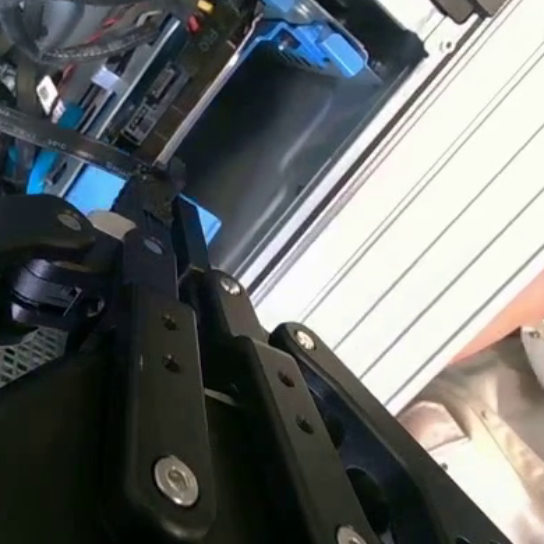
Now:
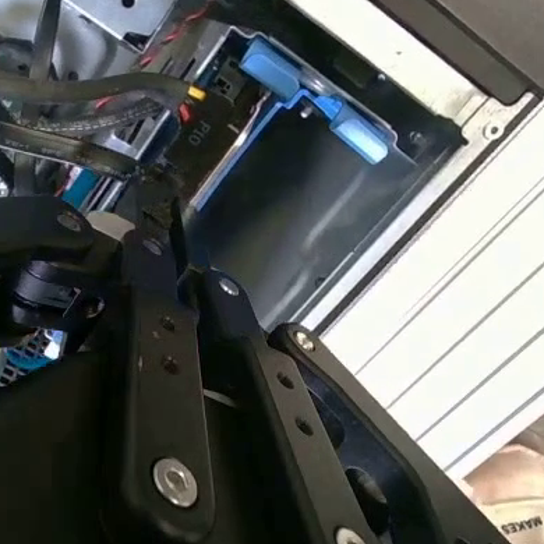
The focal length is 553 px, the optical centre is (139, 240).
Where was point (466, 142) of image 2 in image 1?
[427, 55]
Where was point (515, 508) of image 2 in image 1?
hidden
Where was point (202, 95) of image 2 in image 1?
[210, 7]
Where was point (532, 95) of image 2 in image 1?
[477, 16]
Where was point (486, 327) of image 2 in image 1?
[406, 281]
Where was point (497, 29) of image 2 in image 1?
out of view
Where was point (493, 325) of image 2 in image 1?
[412, 279]
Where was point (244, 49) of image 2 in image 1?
out of view
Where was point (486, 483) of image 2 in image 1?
hidden
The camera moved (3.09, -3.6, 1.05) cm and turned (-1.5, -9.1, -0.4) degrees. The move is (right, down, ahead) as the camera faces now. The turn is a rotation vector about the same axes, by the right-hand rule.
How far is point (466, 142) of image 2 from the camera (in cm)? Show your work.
Same point in image 1: (427, 55)
Lens distortion: small
With the camera's turn undone = (427, 55) rotated by (1.5, 9.1, 0.4) degrees = (555, 21)
Disparity in y = 21 - 142 = -121 px
Pixels from centre = 21 - 240 = -219 px
Depth = (focal length * move down - pixels from centre * move ahead) / disparity = (553 * (-3.6) - (-219) * 1.05) / (-121) = (-1990.8 - (-229.95)) / (-121) = -1760.85 / (-121) = 14.6 cm
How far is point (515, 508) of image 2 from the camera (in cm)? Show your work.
Same point in image 1: hidden, so can't triangulate
Depth by eye: about 51.0 cm
